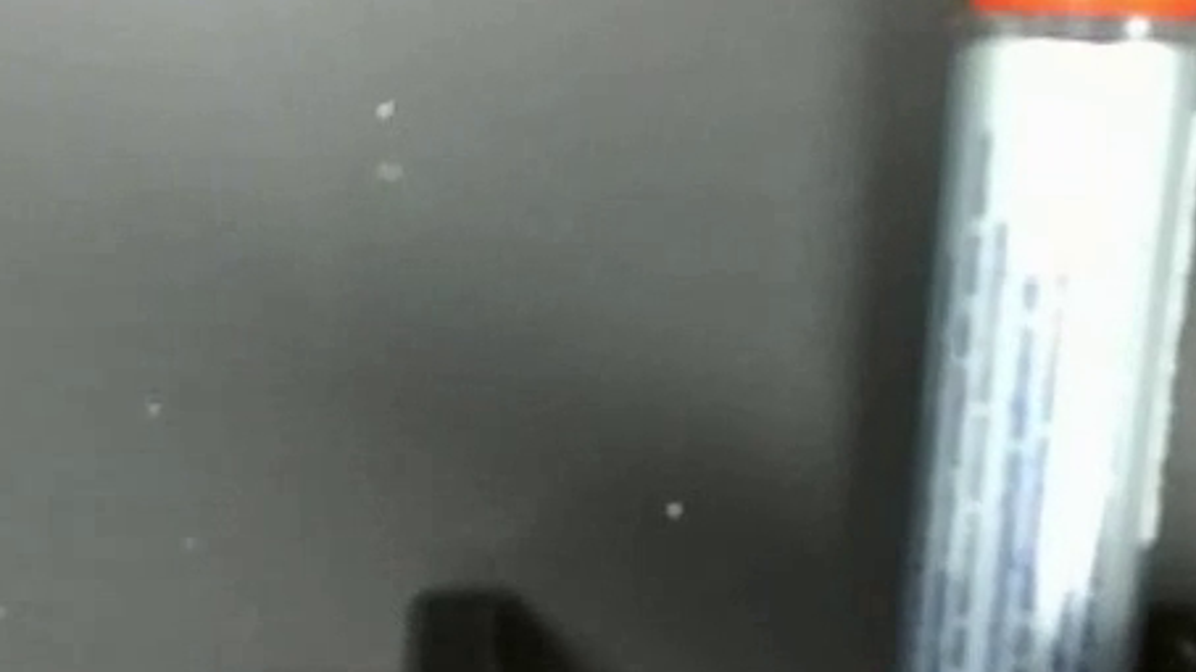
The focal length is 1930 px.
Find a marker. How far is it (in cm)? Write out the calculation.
Pixel: (1041, 578)
Edge pixels: (916, 516), (1155, 539)
Size in the image = √((1155 − 916)² + (539 − 516)²) = 240 px
Actual size ≈ 1.8 cm
Distance = focal length × actual size / size in the image = 1930 × 1.8 / 240 = 14.5 cm
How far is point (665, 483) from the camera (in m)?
0.16
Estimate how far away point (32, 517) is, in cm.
17.0
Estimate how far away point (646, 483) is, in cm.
16.4
